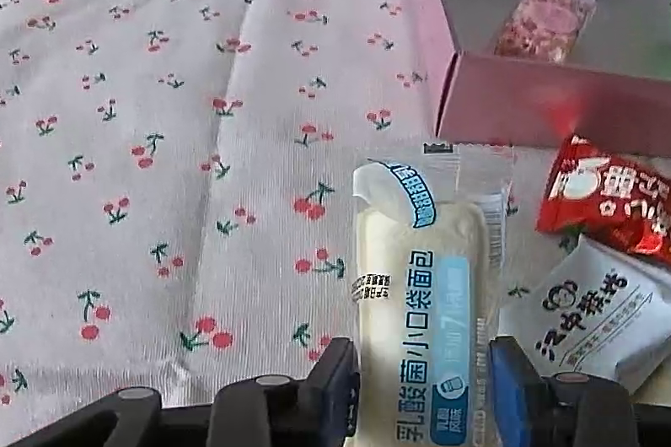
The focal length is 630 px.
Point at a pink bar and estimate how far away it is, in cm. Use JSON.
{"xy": [544, 25], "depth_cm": 29.1}
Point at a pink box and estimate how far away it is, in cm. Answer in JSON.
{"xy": [646, 117], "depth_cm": 26.7}
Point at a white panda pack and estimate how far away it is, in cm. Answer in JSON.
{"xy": [596, 316], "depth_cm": 19.6}
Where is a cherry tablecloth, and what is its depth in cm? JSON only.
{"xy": [90, 157], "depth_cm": 23.5}
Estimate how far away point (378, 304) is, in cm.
14.9
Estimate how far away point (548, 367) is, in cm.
18.5
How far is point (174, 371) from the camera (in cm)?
18.3
